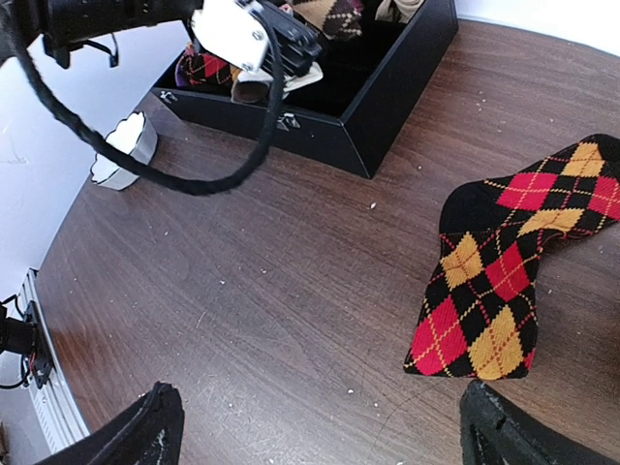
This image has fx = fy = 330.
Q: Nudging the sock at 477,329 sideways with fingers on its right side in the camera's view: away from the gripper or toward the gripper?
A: Toward the gripper.
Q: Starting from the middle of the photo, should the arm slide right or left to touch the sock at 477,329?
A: Right.
